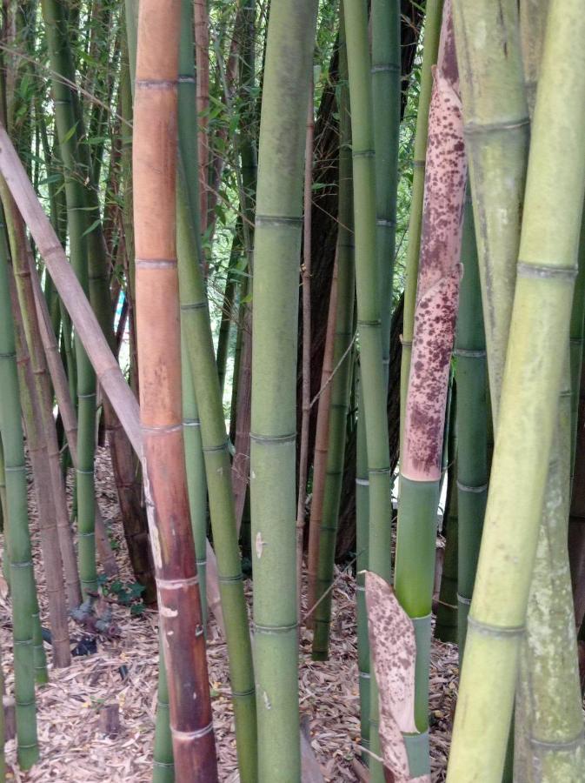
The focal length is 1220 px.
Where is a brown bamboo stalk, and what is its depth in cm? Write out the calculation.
Location: (305, 340)
Edges: (301, 592), (309, 83)
Span in the image = √((309 − 301)² + (592 − 83)²) = 509 px
Actual span ≈ 130.8 cm
Depth = focal length × actual span ÷ span in the image = 1220 × 130.8 ÷ 509 = 313.5 cm
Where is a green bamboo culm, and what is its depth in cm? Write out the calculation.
Location: (343, 368)
Edges: (326, 659), (343, 29)
Span in the image = √((343 − 326)² + (659 − 29)²) = 630 px
Actual span ≈ 170.2 cm
Depth = focal length × actual span ÷ span in the image = 1220 × 170.2 ÷ 630 = 329.6 cm
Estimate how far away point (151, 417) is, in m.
1.610
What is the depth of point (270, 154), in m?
1.627
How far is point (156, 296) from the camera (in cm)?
157.6
